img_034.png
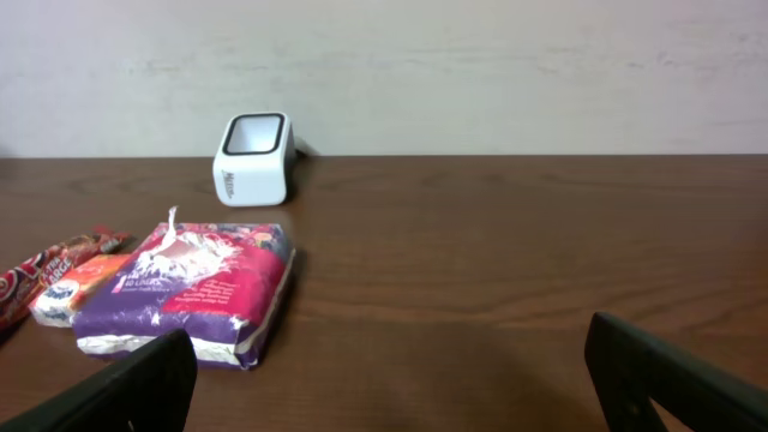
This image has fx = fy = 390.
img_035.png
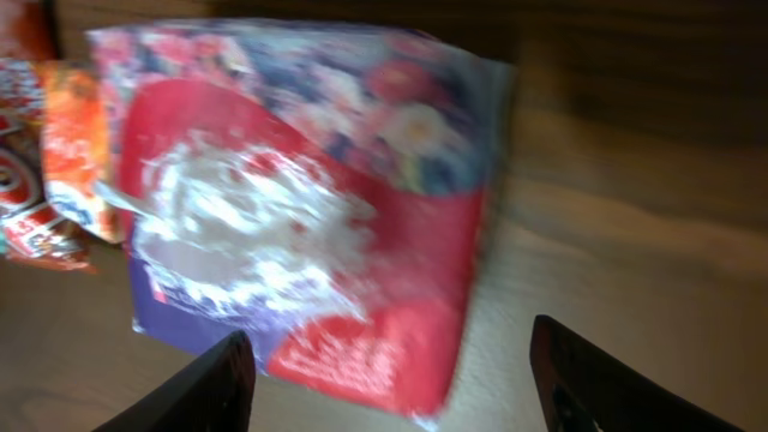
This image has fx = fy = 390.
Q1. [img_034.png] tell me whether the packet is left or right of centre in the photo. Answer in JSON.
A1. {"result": "left"}

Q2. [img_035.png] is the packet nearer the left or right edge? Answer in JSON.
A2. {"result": "left"}

